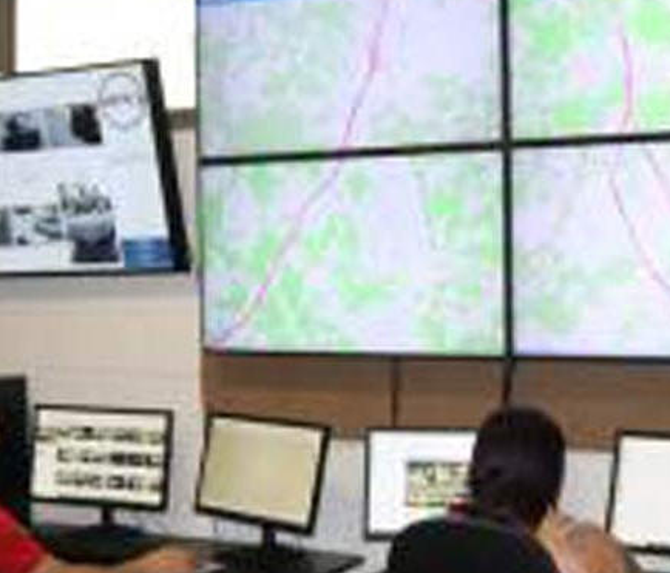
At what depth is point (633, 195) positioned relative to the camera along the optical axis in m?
3.61

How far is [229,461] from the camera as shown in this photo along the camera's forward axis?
4.19 metres

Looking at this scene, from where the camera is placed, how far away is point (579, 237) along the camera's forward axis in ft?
12.1

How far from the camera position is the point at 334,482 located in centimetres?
423

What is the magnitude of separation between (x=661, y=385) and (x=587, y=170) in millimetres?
549

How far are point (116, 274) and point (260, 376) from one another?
0.57 meters

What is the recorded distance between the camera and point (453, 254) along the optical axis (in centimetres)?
384

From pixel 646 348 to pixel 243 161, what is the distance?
1.22 metres

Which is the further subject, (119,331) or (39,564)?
(119,331)

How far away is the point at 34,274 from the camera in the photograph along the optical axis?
470 cm

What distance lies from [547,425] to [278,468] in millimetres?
1344

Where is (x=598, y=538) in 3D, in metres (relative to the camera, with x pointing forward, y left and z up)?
(2.93, -0.50, -0.48)

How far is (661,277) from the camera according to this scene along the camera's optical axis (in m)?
3.58

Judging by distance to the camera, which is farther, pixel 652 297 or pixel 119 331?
pixel 119 331

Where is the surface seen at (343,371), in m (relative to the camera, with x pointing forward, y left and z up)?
(4.18, -0.02, -0.23)

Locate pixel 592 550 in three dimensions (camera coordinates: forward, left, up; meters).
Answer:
(2.93, -0.49, -0.50)

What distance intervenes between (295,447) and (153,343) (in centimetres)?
74

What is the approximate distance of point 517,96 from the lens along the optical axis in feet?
12.3

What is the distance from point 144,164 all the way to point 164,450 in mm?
812

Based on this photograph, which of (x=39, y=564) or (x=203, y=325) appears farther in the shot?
(x=203, y=325)

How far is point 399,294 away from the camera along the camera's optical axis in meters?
3.92
